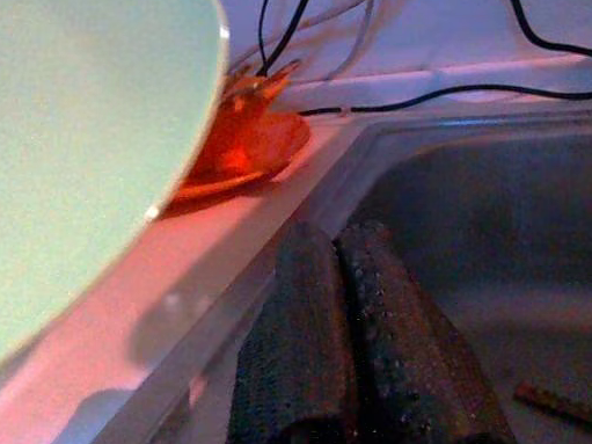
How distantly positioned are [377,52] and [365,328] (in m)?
0.460

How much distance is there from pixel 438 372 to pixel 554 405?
349mm

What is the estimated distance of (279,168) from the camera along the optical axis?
35.8 centimetres

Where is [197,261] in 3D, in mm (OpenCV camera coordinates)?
(-54, 21, 259)

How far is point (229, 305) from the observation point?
21.1 centimetres

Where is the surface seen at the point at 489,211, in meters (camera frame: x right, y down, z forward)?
(0.162, -0.009, 0.387)

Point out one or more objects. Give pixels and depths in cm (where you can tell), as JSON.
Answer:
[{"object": "orange dish", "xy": [245, 146], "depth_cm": 38.9}, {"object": "plate", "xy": [43, 139]}]

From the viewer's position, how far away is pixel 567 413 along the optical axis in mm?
335

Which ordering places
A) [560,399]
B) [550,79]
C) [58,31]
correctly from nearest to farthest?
[58,31]
[560,399]
[550,79]

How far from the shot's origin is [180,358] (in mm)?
180

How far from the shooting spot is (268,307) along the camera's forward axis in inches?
2.84

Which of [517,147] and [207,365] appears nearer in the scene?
[207,365]

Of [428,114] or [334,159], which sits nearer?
[334,159]

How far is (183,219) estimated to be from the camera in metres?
0.319

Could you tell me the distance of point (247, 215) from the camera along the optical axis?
0.307 meters

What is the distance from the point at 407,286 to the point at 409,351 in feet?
0.041

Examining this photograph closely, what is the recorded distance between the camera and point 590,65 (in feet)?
1.307
